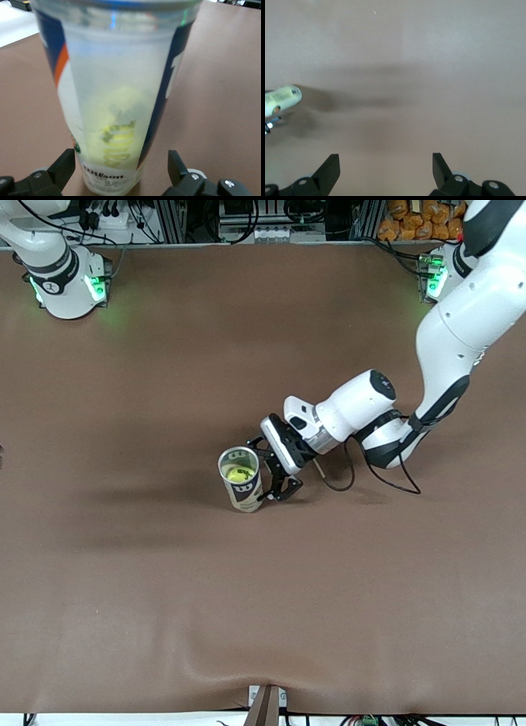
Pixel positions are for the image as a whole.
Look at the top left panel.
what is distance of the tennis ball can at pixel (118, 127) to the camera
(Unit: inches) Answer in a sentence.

The tennis ball can at pixel (118, 127) has a depth from the camera of 3.8 in.

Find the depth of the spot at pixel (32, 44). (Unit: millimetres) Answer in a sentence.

The spot at pixel (32, 44) appears at a camera distance of 445 mm.

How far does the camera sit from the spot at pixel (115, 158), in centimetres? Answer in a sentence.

From where the picture was taken, the spot at pixel (115, 158) is about 11.5 cm away.

